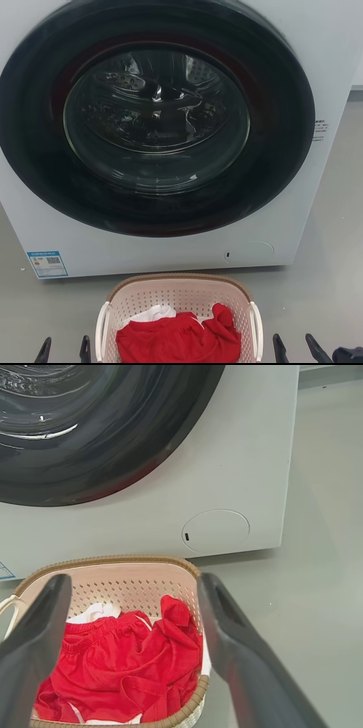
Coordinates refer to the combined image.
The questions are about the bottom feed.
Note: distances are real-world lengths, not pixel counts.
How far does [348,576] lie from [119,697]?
0.422 metres

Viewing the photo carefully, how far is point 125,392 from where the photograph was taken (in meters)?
0.376

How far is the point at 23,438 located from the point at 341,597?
53.1 cm

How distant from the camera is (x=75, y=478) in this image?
42.0cm

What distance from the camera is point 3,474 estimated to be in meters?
0.422

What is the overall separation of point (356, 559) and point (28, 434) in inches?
21.90

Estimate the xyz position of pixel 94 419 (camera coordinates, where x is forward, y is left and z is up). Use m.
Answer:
(0.394, 0.107, 0.154)

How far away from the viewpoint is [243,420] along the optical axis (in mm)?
422

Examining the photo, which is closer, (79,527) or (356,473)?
(79,527)

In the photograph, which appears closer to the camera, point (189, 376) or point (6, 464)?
point (189, 376)

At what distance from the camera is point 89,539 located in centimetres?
55.2

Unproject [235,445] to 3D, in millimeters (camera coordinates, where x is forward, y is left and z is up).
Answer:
(446, -70, 132)

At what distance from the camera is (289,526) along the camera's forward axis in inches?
25.96

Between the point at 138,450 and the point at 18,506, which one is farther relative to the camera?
the point at 18,506

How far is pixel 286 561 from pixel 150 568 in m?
0.273

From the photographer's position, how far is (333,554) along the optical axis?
23.57 inches

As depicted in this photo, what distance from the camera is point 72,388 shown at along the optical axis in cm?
39.5
